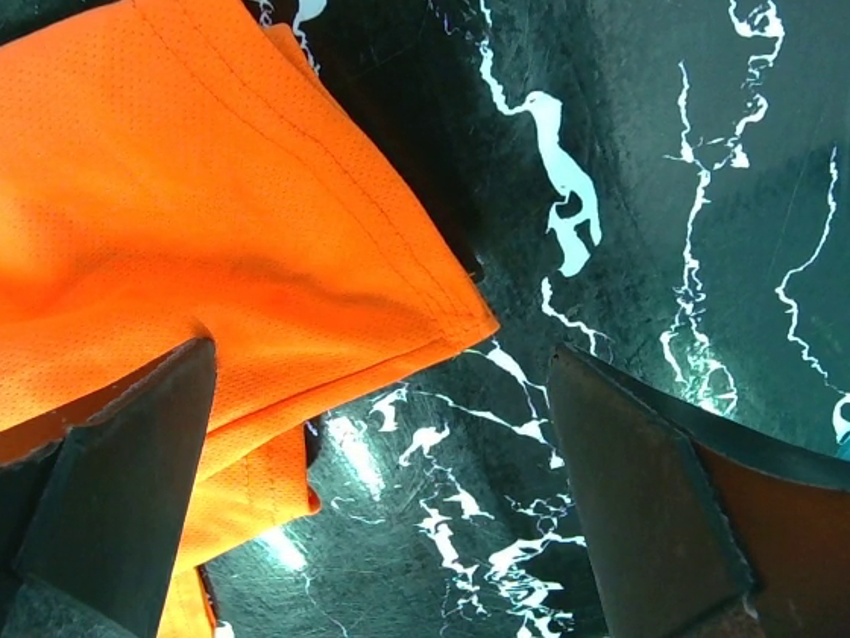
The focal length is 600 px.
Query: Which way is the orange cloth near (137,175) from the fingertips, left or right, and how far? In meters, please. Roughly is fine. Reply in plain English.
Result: Relative to the jaws, the side-to-side position of the orange cloth near (137,175) is 0.05 metres left.
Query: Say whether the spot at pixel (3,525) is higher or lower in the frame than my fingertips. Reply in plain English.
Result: The spot at pixel (3,525) is lower in the frame.
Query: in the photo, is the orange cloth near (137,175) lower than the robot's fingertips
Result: No.
